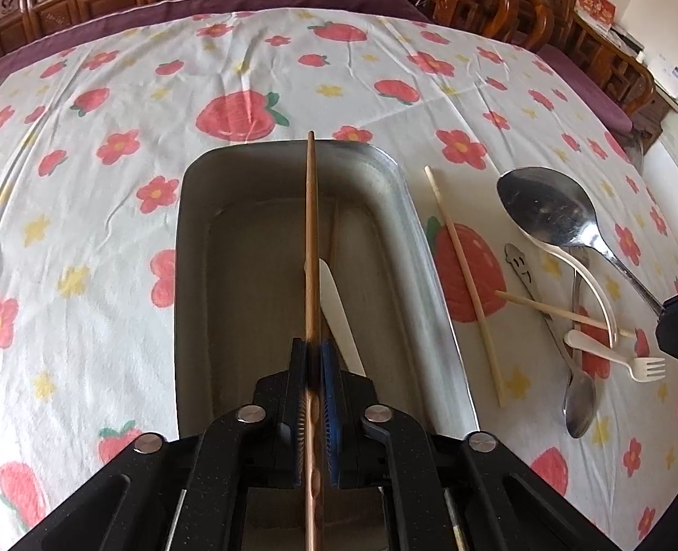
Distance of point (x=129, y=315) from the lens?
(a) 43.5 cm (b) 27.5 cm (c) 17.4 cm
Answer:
c
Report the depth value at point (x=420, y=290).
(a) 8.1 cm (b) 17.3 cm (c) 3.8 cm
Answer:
b
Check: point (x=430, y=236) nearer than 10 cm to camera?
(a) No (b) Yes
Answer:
a
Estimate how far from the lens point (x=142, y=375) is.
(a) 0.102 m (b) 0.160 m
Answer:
b
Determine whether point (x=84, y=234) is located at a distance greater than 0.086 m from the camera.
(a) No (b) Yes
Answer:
b
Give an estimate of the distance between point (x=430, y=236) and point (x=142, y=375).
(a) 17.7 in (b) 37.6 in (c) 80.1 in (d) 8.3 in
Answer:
d
